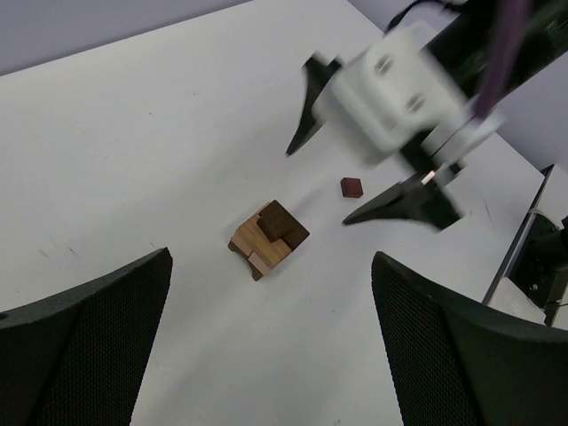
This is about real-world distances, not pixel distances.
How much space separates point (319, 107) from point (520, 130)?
82.7 cm

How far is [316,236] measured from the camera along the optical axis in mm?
502

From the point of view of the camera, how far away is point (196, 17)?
641 millimetres

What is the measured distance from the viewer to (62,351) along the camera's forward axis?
7.8cm

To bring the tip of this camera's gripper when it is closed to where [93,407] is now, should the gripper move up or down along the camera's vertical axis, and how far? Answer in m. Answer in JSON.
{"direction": "down", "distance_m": 0.034}

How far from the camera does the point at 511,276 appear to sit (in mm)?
578

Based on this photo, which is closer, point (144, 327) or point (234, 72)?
point (144, 327)

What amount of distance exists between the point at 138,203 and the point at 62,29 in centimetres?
27.5

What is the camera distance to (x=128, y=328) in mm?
110

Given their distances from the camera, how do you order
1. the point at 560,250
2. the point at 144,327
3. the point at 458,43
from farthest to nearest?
the point at 560,250, the point at 458,43, the point at 144,327

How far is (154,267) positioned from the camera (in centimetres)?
13.2

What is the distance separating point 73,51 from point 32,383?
0.59m

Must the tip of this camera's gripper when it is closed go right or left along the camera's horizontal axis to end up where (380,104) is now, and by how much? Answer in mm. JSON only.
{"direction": "right", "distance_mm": 44}

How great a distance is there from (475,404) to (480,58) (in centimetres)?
18.7

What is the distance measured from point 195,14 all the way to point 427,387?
718 millimetres

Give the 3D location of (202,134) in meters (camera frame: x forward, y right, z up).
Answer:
(0.520, -0.120, 0.121)

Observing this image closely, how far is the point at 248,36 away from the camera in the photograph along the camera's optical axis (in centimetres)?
65.5

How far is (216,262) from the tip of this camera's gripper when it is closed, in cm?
30.2

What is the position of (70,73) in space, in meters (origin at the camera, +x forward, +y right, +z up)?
(0.495, -0.306, 0.205)

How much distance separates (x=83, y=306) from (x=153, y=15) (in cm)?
62.0

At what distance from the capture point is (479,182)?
677mm

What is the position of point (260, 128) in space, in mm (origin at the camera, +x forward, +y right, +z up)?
(561, -36, 140)

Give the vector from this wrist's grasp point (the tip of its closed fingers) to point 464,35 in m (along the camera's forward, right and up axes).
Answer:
(0.043, 0.108, 0.118)

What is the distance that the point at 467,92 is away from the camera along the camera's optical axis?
0.19 metres

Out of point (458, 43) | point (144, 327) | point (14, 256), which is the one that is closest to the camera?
point (144, 327)

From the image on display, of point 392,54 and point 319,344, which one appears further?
point 319,344
